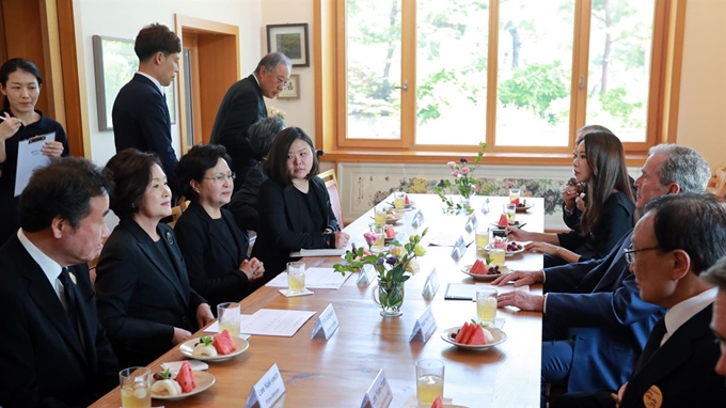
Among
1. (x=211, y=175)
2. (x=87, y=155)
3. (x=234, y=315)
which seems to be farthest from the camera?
(x=87, y=155)

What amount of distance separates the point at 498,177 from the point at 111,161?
14.4 feet

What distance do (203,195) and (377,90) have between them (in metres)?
4.03

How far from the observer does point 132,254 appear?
226 cm

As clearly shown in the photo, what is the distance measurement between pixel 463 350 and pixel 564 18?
16.6 feet

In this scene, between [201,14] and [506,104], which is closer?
[201,14]

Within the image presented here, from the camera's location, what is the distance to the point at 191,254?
2785 mm

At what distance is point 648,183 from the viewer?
2471mm

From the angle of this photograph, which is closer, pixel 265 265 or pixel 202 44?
pixel 265 265

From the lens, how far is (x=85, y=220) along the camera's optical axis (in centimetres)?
184

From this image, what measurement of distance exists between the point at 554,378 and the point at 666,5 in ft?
15.4

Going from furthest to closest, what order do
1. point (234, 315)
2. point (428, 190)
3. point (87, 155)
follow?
point (428, 190) → point (87, 155) → point (234, 315)

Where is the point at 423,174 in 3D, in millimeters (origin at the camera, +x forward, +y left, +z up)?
(6434, -575, 280)

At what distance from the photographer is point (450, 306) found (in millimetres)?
2232

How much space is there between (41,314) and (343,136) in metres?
5.15

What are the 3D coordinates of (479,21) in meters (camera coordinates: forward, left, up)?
(6.36, -1.10, 1.71)

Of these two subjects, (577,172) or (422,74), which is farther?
(422,74)

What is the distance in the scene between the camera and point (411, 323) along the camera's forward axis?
206 cm

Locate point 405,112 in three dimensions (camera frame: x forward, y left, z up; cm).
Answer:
(662, -41, 89)

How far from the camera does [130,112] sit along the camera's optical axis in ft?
11.4

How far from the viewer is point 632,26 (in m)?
6.04

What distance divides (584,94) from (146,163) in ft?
15.7

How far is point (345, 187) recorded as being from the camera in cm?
654
